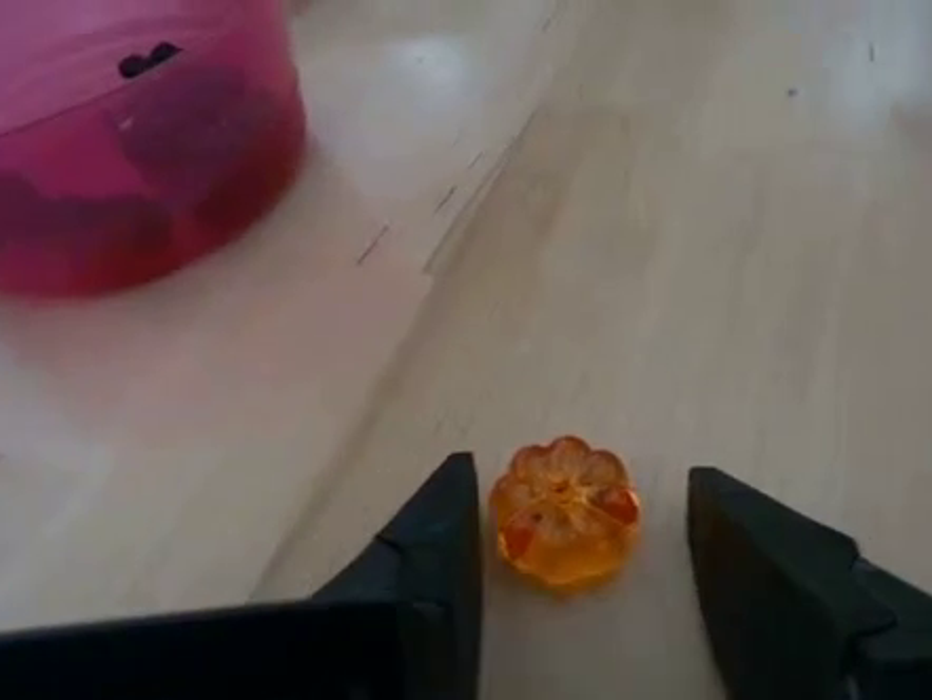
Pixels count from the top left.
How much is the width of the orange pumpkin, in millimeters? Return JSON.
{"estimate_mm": 23}
